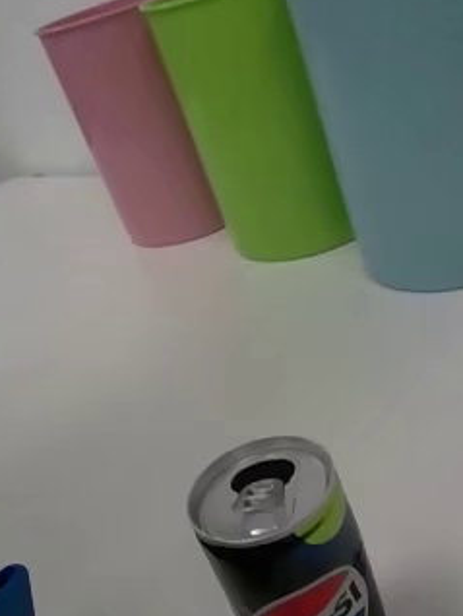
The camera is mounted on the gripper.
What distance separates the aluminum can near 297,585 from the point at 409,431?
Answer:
Around 18.9 cm.
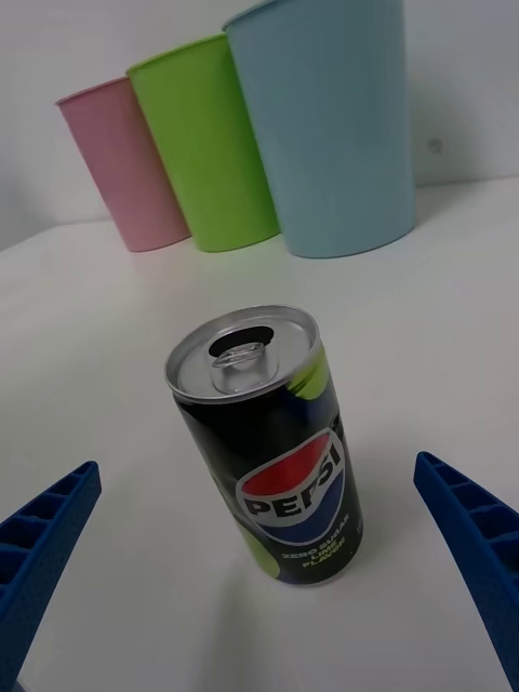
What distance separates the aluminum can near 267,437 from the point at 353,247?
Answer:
Around 33.9 cm.
